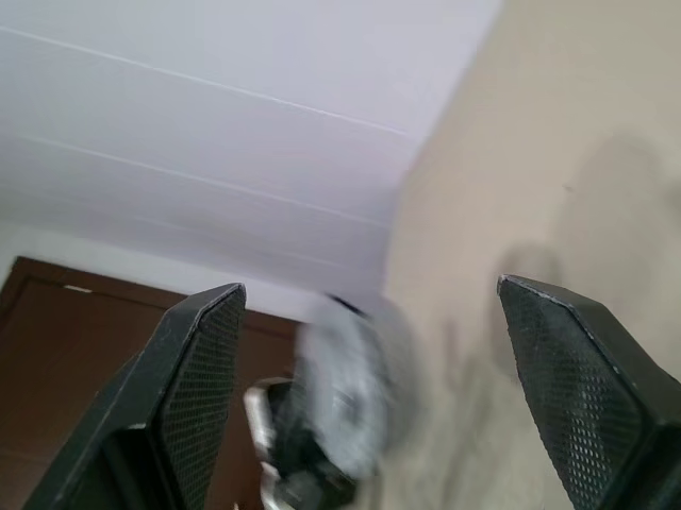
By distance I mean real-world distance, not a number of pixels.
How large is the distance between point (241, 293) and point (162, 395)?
4.2 cm

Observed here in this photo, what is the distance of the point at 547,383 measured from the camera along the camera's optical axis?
8.1 centimetres

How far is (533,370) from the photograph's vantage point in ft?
0.286

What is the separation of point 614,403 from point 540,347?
2.2cm

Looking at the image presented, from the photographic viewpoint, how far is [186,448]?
6.6 centimetres

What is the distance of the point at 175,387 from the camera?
63 millimetres

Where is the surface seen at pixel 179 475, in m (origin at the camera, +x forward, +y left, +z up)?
(0.064, 0.024, -0.034)

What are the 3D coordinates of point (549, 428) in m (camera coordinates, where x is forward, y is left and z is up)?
(0.080, -0.041, -0.034)

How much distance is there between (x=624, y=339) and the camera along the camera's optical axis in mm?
70

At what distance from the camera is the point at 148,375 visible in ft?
0.210

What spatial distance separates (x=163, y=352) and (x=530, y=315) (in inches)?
2.83

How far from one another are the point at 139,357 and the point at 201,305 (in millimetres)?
16

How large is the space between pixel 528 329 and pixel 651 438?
1.34 inches

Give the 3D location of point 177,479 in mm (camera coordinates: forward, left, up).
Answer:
(63, 24, -34)

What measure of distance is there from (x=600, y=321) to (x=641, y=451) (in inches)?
0.87

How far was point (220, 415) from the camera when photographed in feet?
0.278

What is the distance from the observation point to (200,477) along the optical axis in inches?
2.81

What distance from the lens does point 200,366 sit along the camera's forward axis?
0.073m
